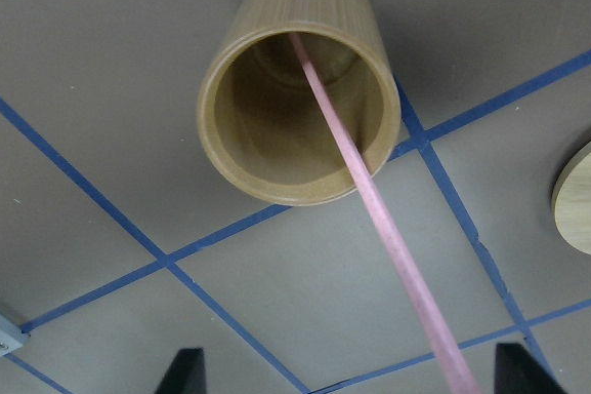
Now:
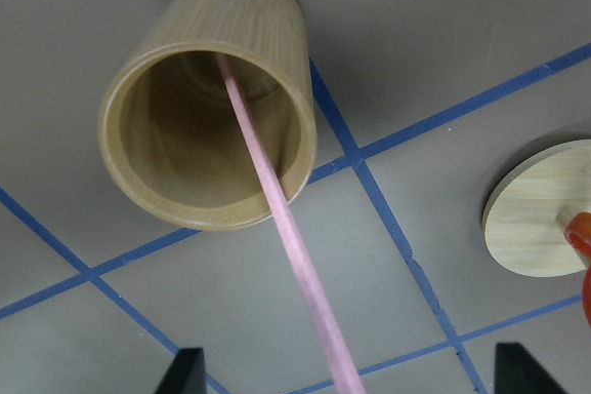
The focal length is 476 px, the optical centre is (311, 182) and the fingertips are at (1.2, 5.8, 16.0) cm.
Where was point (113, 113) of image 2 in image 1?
[210, 95]
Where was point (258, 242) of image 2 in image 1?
[325, 227]
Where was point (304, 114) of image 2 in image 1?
[389, 88]
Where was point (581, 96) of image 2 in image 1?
out of view
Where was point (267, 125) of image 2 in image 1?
[342, 107]
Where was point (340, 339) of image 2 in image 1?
[432, 301]
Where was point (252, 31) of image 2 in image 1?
[336, 11]
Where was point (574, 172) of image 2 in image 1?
out of view
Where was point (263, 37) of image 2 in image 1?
[347, 17]
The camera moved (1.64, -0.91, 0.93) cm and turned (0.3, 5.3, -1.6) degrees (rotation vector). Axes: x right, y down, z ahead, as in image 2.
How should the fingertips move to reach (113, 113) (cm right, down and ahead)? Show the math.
Match in image 1: (210, 95)
Lens distortion: small
Without the rotation = (210, 95) rotated by (-0.3, -5.3, 1.6) degrees = (166, 92)
Shift in x = 166 - 113 = 53 px
Pixels from centre = 166 - 311 = -145 px
Depth = (focal length * move right - pixels from centre * move ahead) / shift = (476 * 1.64 - (-145) * 0.93) / 53 = (780.64 - (-134.85)) / 53 = 915.49 / 53 = 17.3 cm
Right of the camera = (x - centre x) * depth / focal length = (113 - 311) * 17.3 / 476 = -7.2 cm
Down from the camera = (y - centre y) * depth / focal length = (113 - 182) * 17.3 / 476 = -2.5 cm
Offset = (right, down, depth) - fingertips = (-7.2, -2.5, 17.3) - (1.2, 5.8, 16.0) = (-8.4, -8.3, 1.3) cm
Between the fingers? no
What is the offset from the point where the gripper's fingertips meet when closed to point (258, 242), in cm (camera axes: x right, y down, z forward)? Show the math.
Match in image 1: (325, 227)
Lens distortion: small
Without the rotation = (325, 227) rotated by (-0.3, -5.3, 1.6) degrees = (280, 229)
Shift in x = 280 - 258 = 22 px
Pixels from centre = 280 - 311 = -31 px
Depth = (focal length * move right - pixels from centre * move ahead) / shift = (476 * 1.64 - (-31) * 0.93) / 22 = (780.64 - (-28.83)) / 22 = 809.47 / 22 = 36.8 cm
Right of the camera = (x - centre x) * depth / focal length = (258 - 311) * 36.8 / 476 = -4.1 cm
Down from the camera = (y - centre y) * depth / focal length = (242 - 182) * 36.8 / 476 = 4.6 cm
Offset = (right, down, depth) - fingertips = (-4.1, 4.6, 36.8) - (1.2, 5.8, 16.0) = (-5.3, -1.2, 20.8) cm
Between the fingers? no
